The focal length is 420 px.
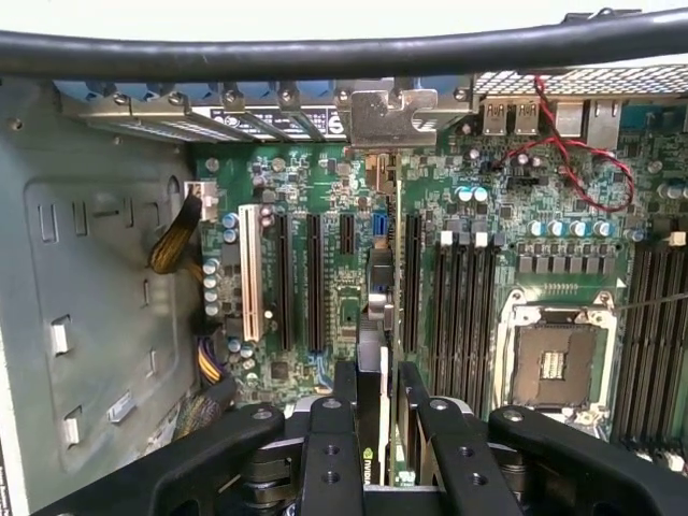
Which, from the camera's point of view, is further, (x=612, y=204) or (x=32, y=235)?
(x=612, y=204)

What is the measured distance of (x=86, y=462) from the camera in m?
0.174

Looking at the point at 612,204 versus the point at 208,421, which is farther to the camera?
the point at 612,204

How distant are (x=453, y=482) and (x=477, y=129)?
0.216 metres

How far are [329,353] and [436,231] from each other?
10.6 centimetres

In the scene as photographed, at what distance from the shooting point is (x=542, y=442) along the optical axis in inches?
3.70

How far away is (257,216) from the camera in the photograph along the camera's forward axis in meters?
0.264

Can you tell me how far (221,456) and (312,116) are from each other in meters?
0.131

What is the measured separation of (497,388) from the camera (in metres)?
0.280

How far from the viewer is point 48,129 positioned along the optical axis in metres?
0.149

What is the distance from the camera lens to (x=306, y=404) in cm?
11.8

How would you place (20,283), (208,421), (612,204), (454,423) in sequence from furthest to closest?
(612,204) > (208,421) > (20,283) > (454,423)

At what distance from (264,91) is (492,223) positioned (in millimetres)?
173

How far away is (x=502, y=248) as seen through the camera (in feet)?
0.868

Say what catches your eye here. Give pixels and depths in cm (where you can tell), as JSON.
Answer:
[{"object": "gpu", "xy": [382, 324]}, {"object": "silver end bracket", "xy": [382, 117]}, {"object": "open processor socket", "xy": [560, 366], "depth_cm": 27.7}]

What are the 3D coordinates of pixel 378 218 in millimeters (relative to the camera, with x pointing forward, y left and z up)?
(255, -22, 27)

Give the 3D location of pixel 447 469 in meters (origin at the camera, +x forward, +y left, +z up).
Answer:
(0.080, -0.020, -0.039)

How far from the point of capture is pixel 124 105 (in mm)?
152
